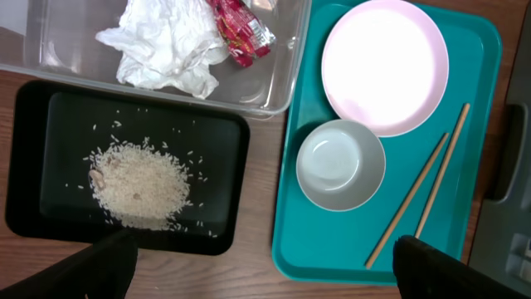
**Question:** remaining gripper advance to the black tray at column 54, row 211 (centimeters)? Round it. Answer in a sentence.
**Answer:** Looking down the gripper's axis, the fingertips are behind the black tray at column 54, row 211 by 21cm.

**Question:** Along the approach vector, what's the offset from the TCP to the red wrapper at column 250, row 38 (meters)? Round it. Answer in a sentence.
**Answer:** The forward distance from the fingertips along the approach axis to the red wrapper at column 250, row 38 is 0.30m.

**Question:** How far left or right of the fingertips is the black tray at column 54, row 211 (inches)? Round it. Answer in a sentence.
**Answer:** The left/right gap between the gripper fingers and the black tray at column 54, row 211 measures 11in left.

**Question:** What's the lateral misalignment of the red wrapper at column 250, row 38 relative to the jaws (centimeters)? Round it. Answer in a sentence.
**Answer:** The left-right offset of the red wrapper at column 250, row 38 with respect to the end effector is 2cm left.

